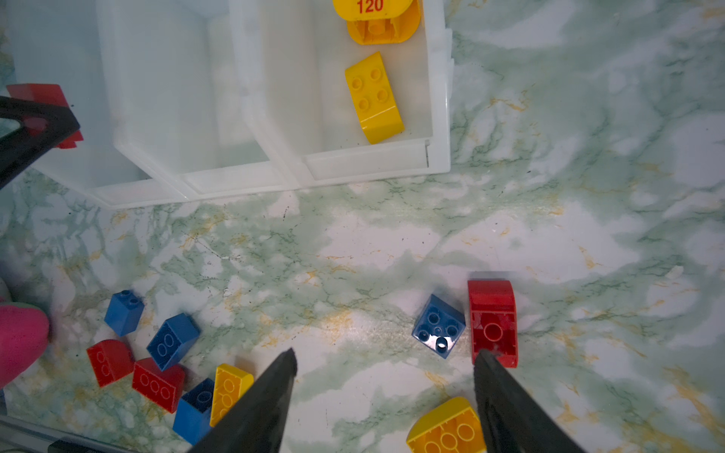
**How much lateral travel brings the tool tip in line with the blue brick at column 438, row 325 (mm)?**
47 millimeters to the right, approximately.

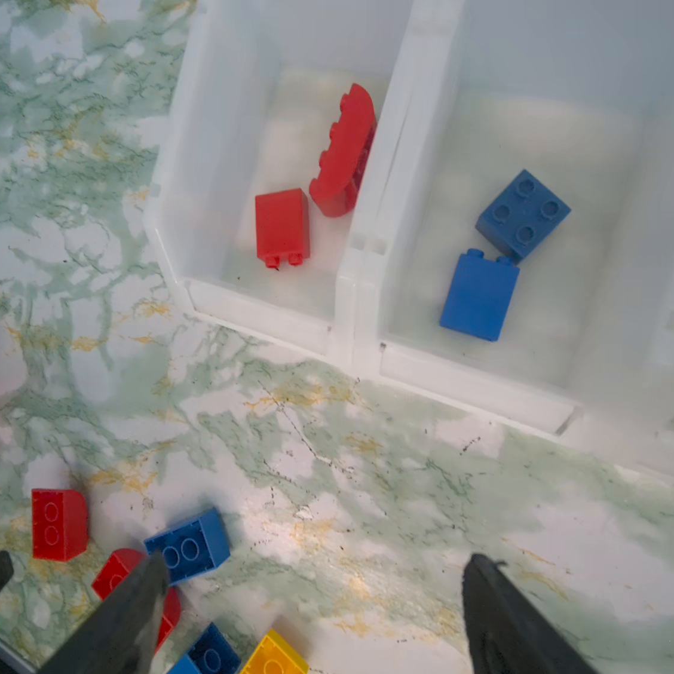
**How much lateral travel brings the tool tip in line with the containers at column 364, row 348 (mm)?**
31 millimeters to the right, approximately.

